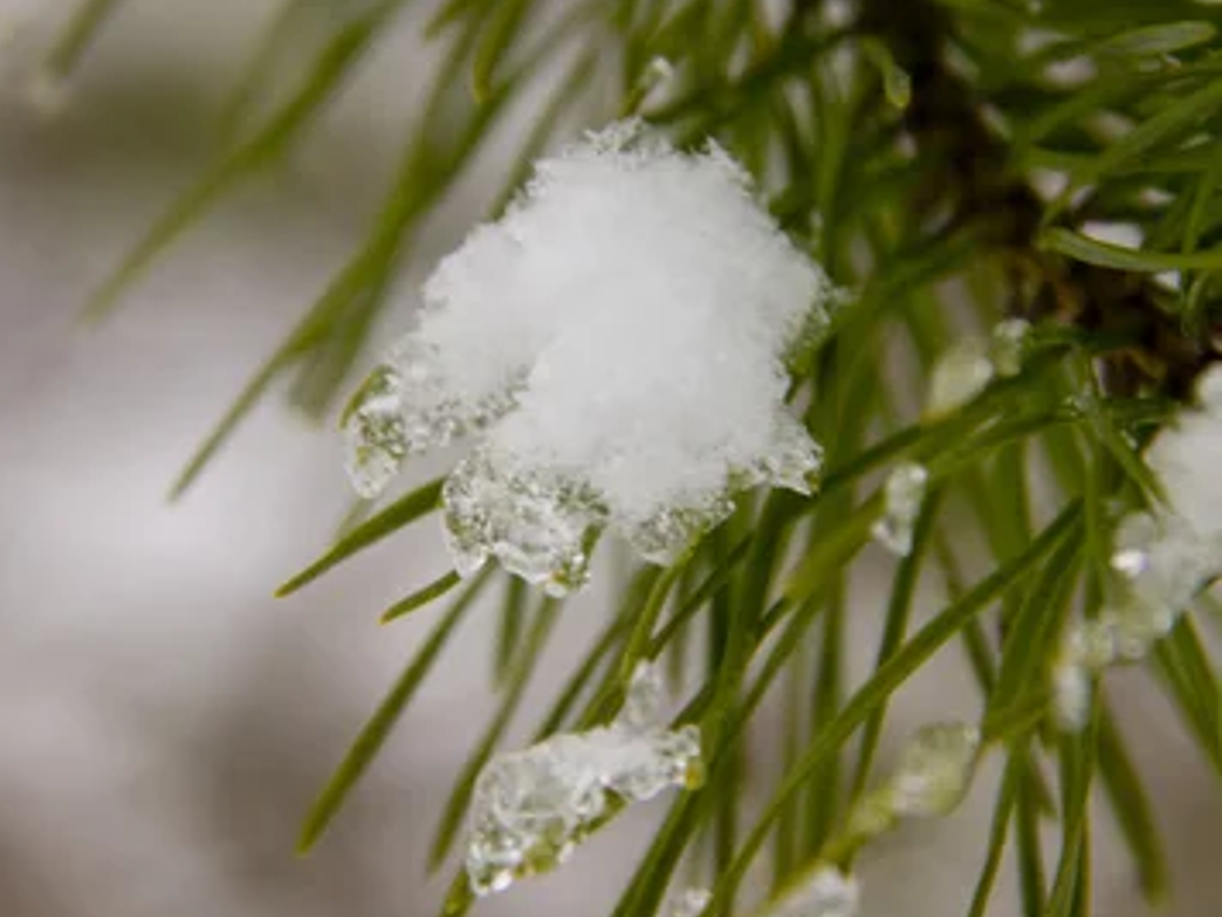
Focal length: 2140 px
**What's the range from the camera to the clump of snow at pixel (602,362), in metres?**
Approximately 0.098 meters.

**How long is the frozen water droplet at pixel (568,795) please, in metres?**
0.012 meters.

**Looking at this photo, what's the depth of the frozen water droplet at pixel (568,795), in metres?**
Roughly 0.096 meters from the viewpoint.

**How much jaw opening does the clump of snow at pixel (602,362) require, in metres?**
0.022 meters or so.

